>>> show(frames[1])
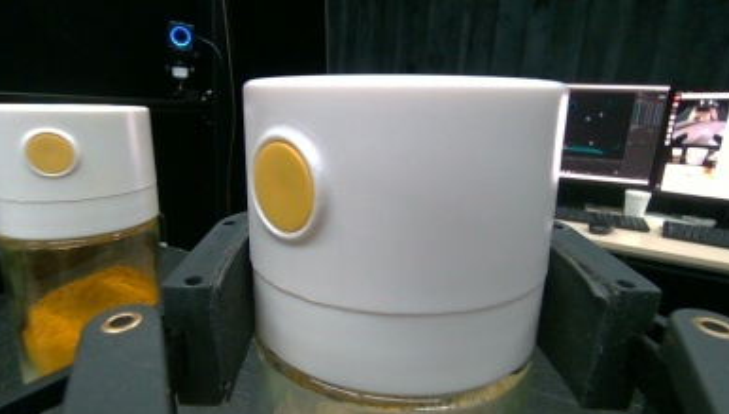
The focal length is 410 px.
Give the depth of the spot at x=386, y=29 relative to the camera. about 219.1 centimetres
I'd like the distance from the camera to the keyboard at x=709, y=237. about 126.4 centimetres
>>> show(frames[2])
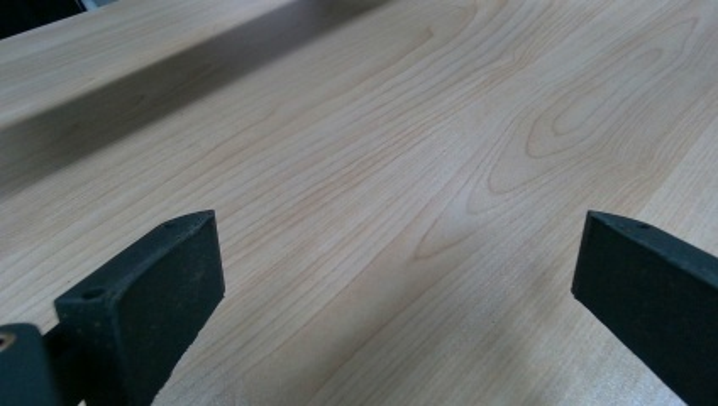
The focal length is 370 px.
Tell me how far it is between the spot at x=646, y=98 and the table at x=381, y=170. about 14.4 centimetres
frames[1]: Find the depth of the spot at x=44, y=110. about 13.0 centimetres
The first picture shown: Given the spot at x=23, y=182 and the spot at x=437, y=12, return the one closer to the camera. the spot at x=23, y=182
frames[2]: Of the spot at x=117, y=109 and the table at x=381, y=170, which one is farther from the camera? the spot at x=117, y=109
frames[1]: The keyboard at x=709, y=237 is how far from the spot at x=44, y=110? about 161.7 centimetres
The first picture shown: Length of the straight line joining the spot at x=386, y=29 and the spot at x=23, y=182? about 227.2 centimetres
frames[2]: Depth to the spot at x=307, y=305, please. about 13.3 centimetres
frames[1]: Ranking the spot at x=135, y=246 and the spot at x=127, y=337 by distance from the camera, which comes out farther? the spot at x=135, y=246
